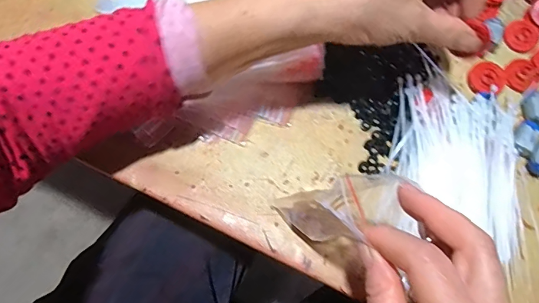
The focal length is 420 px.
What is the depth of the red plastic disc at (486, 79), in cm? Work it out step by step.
Edges: (466, 77), (505, 77)
True size ≈ 3.5 cm
Size in the image = 505 - 466 = 39 px
Depth = focal length · true size / size in the image = 420 · 3.5 / 39 = 37.7 cm
